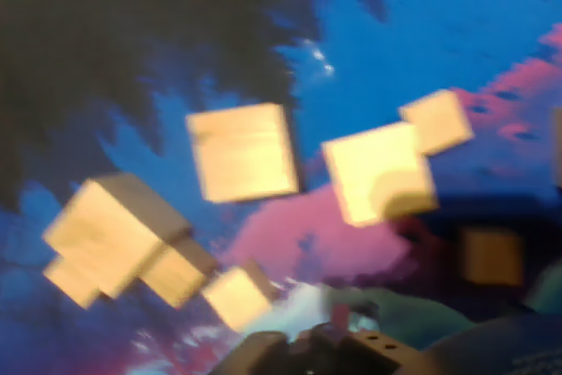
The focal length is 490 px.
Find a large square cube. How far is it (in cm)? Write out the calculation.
Position in the image: (115, 223)
Edge pixels: (81, 270), (152, 189)
Span in pixels = sqrt((152 - 81)^2 + (270 - 189)^2) = 108 px
Physical span ≈ 6.4 cm
Depth = focal length * physical span / span in pixels = 490 * 6.4 / 108 = 29.0 cm
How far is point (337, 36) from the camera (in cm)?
31.1
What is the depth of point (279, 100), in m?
0.318
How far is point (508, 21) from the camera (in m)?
0.307
